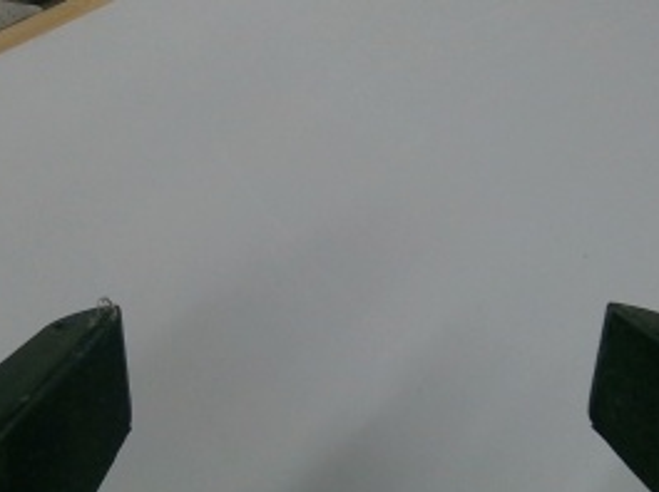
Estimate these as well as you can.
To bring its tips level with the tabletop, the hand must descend fifty-three millimetres.
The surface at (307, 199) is zero millimetres above the tabletop.
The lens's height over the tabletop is one hundred fifty millimetres.
